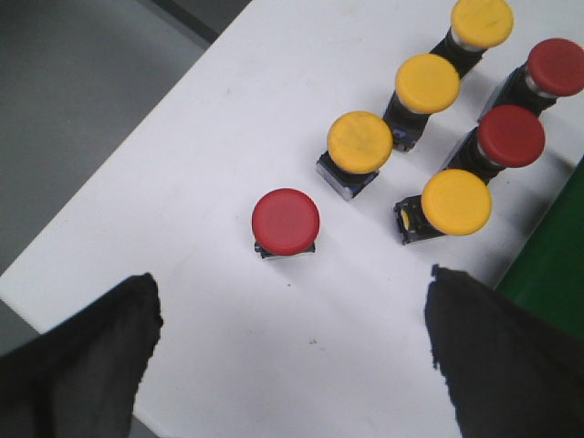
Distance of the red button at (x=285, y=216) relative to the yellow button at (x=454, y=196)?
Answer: Around 9.6 cm.
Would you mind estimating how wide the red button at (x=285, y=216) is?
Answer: Around 3.7 cm.
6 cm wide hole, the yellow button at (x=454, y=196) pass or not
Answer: Yes.
